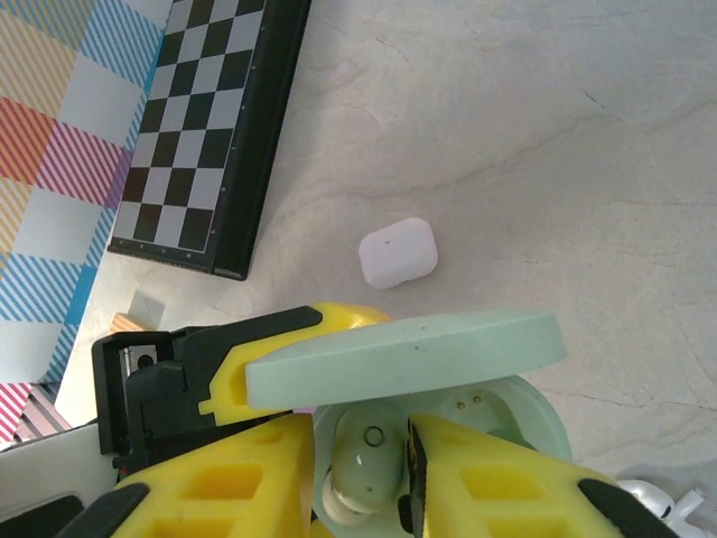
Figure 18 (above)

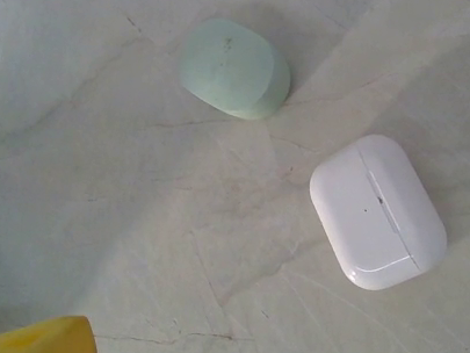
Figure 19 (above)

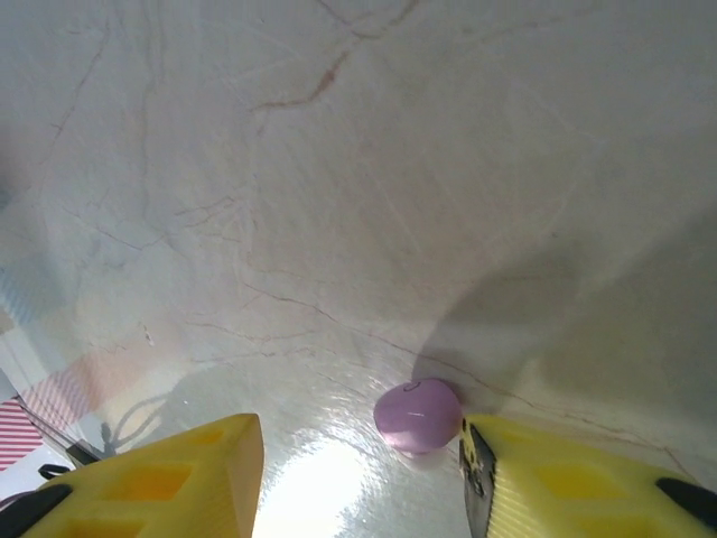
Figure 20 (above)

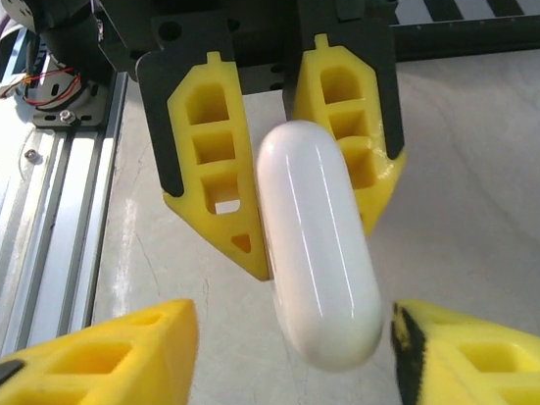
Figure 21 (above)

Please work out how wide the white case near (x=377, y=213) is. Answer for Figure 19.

0.043 m.

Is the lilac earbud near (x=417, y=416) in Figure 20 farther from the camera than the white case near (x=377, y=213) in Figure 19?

No.

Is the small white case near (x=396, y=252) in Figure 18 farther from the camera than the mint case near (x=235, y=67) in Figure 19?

Yes.

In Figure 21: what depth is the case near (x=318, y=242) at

0.081 m.

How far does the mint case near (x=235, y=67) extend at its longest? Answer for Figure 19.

0.061 m.

